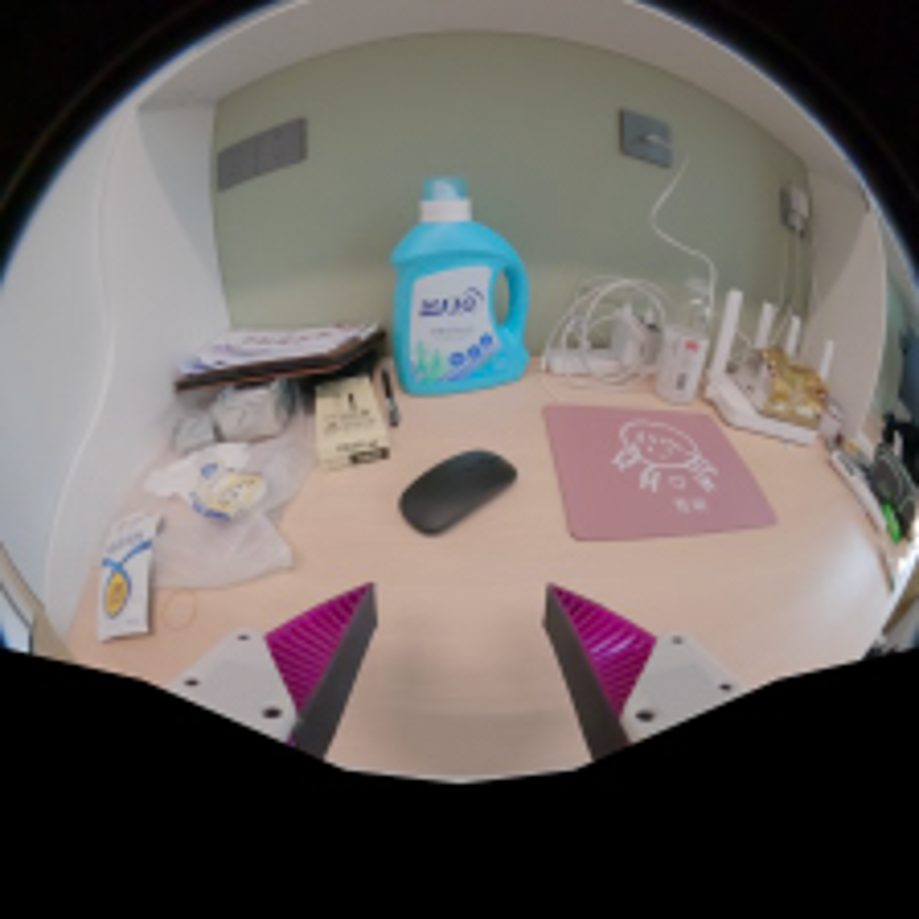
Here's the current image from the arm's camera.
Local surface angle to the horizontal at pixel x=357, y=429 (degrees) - 4 degrees
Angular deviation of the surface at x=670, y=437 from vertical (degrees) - 90 degrees
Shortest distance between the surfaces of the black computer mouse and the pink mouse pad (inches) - 1.7 inches
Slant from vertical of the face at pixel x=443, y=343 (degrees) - 1 degree
